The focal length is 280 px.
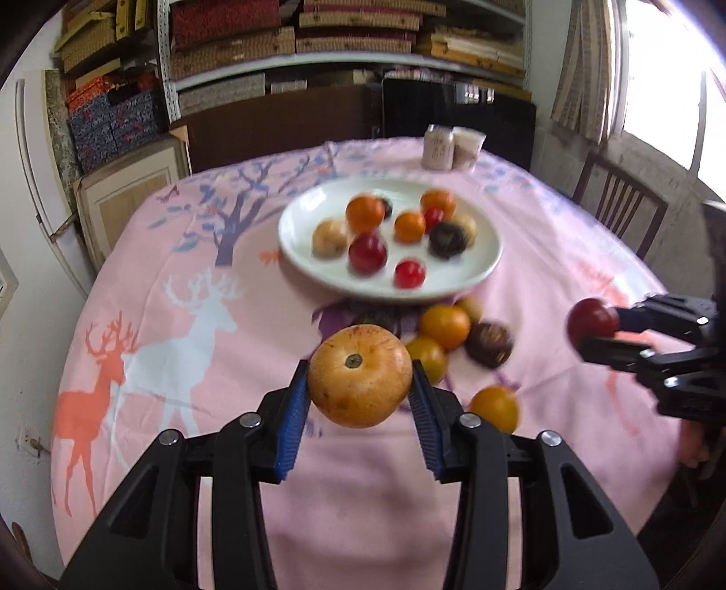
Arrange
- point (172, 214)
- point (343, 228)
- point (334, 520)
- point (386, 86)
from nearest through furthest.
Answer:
point (334, 520) → point (343, 228) → point (172, 214) → point (386, 86)

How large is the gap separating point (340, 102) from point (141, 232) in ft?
3.341

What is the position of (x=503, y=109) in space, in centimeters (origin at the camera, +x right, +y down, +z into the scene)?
(76.6, -100.7, 108.3)

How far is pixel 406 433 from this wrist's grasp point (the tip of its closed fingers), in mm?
80

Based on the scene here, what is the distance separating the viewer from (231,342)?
0.226m

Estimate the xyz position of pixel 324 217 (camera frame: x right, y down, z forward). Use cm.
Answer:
(-4.5, -10.6, 35.1)

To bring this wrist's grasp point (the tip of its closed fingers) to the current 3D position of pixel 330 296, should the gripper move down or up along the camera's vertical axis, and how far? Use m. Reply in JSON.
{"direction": "up", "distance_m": 0.038}

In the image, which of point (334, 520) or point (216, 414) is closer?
point (334, 520)

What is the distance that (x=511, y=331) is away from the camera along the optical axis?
0.235 meters

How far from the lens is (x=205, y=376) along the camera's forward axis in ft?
0.653

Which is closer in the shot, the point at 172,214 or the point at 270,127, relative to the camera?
the point at 172,214

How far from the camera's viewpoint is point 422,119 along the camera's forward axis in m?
1.051

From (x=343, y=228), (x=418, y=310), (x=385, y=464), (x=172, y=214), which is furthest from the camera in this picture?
(x=172, y=214)

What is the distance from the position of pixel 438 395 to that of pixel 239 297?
0.757 ft

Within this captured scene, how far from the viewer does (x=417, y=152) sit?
603mm

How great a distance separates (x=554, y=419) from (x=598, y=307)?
98 mm

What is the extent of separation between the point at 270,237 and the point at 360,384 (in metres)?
0.289

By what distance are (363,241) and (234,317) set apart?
14.2 centimetres

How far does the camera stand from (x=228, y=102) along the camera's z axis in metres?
0.884

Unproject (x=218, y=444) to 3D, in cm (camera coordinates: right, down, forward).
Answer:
(-4.0, 4.1, 6.4)

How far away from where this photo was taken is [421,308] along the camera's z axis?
10.01 inches

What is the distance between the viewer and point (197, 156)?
0.934 m

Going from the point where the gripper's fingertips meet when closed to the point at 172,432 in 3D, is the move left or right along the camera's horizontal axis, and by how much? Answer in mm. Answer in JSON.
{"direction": "left", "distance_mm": 57}

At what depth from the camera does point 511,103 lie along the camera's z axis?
106.3cm

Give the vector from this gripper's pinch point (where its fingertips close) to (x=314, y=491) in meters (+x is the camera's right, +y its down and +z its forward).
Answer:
(-0.028, 0.088, 0.015)

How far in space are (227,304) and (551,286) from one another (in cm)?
36.4
